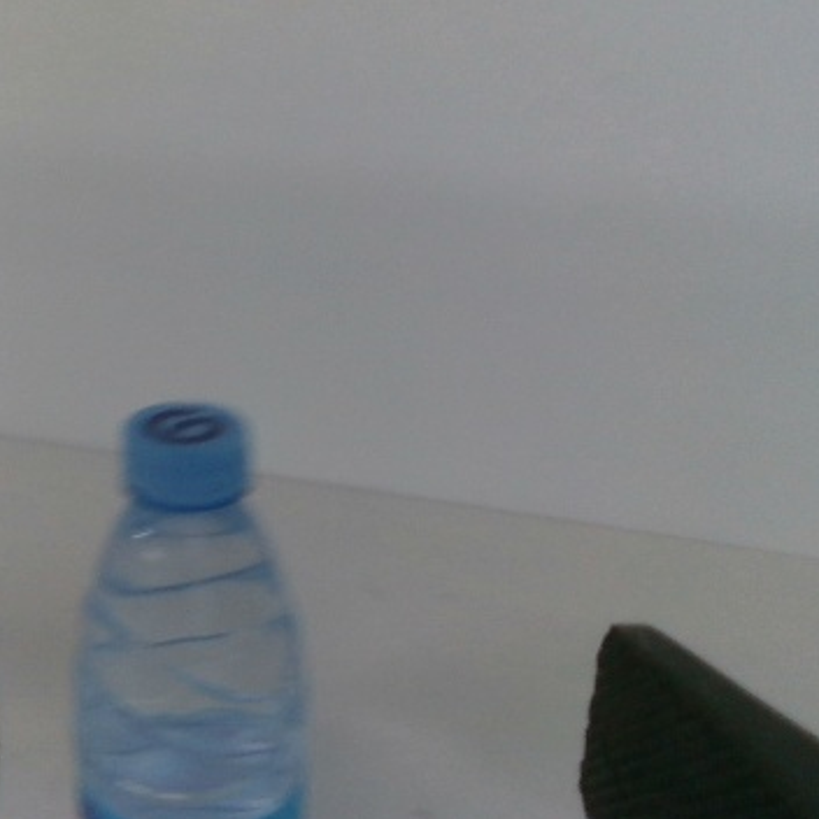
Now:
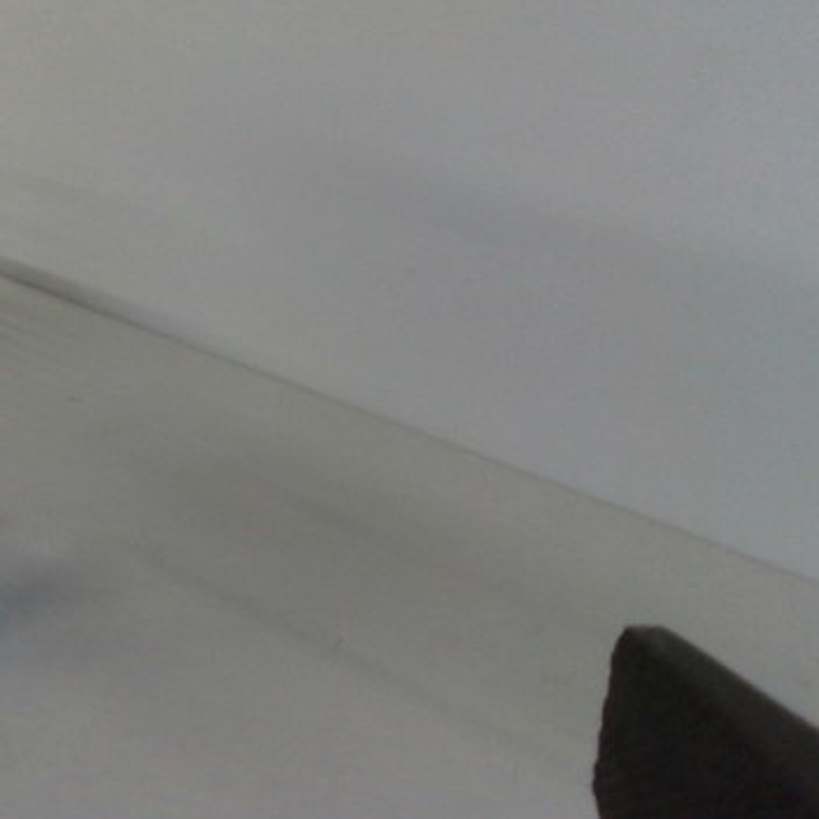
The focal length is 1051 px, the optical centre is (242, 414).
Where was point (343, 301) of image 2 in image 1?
out of view
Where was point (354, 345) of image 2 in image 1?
out of view
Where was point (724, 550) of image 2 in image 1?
[289, 485]
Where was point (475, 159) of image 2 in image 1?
out of view
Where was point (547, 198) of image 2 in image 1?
[26, 124]
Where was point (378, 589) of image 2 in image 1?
out of view
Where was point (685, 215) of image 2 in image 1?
[168, 120]
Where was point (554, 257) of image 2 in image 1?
[50, 191]
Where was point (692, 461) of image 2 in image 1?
[239, 397]
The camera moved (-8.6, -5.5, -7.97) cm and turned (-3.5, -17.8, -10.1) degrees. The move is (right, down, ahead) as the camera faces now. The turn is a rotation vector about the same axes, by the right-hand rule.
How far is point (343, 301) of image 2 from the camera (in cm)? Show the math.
Same point in image 1: out of view, so can't triangulate
Estimated depth ~ 69.6 cm
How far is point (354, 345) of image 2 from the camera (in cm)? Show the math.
Same point in image 1: out of view, so can't triangulate
Estimated depth ~ 70.7 cm
